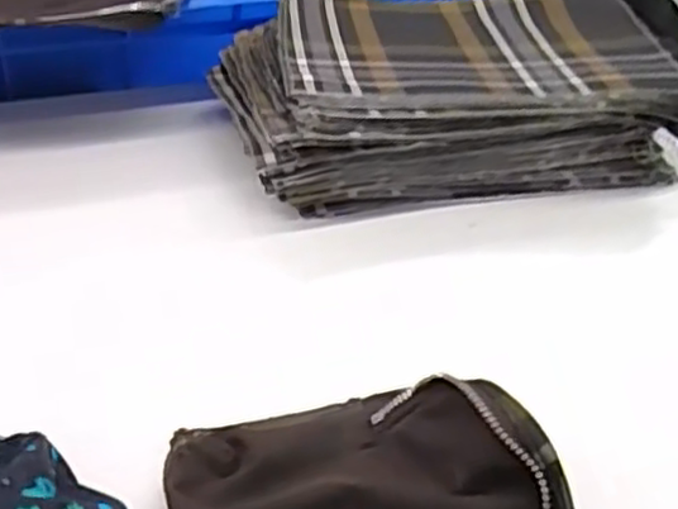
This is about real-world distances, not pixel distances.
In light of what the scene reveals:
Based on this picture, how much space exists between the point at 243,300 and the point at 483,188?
0.545ft

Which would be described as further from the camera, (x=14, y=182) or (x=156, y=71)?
(x=156, y=71)

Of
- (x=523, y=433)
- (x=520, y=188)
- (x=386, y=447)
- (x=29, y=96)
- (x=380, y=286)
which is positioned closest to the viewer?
(x=523, y=433)

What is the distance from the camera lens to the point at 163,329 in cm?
49.2

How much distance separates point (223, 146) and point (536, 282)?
22.4 centimetres

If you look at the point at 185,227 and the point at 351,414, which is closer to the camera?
the point at 351,414

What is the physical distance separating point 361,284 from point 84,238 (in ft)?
0.537

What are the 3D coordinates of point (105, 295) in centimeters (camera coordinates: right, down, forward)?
(-13.8, 2.4, 48.9)

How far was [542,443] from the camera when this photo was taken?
0.309 meters

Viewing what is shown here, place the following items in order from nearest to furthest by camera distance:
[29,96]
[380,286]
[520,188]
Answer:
[380,286], [520,188], [29,96]

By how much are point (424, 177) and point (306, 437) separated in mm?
212

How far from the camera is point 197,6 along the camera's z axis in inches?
22.59

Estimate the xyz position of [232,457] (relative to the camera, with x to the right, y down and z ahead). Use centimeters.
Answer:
(-4.3, 8.2, 34.2)

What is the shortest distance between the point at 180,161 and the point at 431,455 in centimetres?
29.7

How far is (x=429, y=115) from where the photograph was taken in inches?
19.73

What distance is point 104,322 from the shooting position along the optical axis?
0.489 meters

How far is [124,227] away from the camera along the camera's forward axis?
48.6cm

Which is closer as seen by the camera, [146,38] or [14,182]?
[14,182]

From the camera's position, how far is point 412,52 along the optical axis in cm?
55.5

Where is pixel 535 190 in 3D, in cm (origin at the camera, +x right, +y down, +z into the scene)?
(12.3, -4.1, 53.8)

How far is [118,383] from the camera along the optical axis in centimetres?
49.0

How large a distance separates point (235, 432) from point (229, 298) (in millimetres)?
144

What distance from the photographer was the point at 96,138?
1.816 feet
